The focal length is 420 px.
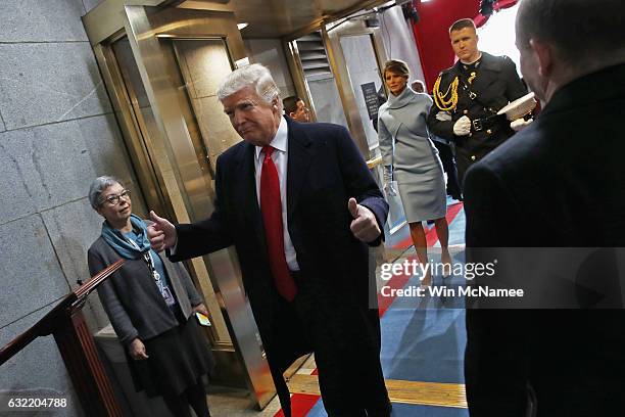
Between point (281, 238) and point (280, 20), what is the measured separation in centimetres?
304

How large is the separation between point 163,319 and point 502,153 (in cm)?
201

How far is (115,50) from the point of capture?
9.04 ft

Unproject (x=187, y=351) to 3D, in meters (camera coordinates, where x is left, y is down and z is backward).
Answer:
(0.70, 0.80, -2.37)

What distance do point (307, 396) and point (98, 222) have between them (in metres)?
1.74

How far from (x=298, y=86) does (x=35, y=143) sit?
305 cm

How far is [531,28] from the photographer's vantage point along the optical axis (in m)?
0.77

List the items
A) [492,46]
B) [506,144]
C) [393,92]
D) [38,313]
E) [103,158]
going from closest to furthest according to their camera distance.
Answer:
[506,144] → [38,313] → [103,158] → [393,92] → [492,46]

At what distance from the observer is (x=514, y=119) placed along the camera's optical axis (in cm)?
267

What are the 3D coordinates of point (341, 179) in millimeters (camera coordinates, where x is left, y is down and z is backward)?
(-122, -122, -1760)

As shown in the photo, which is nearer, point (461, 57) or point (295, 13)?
point (461, 57)

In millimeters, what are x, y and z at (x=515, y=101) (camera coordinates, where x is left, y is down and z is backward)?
(-1283, -675, -2666)

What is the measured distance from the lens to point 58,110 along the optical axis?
2529mm

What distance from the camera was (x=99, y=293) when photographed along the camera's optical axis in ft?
7.20

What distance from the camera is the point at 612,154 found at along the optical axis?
718 millimetres

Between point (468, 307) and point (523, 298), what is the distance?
0.34 feet

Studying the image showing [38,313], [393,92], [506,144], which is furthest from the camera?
[393,92]

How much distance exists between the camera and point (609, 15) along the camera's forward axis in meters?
0.70

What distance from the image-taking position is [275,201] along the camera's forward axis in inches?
68.8

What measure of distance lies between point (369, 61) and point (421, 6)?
268cm

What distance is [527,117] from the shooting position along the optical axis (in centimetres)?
266

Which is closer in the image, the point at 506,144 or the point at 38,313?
the point at 506,144
